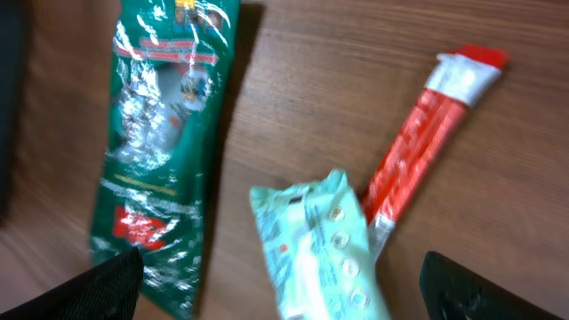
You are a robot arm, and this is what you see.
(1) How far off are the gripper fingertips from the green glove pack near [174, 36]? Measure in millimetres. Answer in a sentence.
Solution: From the fingertips, the distance to the green glove pack near [174, 36] comes to 222 mm.
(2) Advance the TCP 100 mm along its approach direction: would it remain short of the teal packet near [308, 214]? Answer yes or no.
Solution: no
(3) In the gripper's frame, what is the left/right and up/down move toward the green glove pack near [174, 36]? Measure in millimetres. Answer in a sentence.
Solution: The alignment correction needed for the green glove pack near [174, 36] in the gripper frame is 92 mm to the left and 65 mm up.
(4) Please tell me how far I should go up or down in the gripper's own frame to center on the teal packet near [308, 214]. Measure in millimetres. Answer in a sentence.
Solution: The TCP, moving up or down in the tool frame to center on the teal packet near [308, 214], needs to go 38 mm down.
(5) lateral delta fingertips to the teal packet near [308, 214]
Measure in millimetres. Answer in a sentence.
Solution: Relative to the jaws, the side-to-side position of the teal packet near [308, 214] is 17 mm to the right.
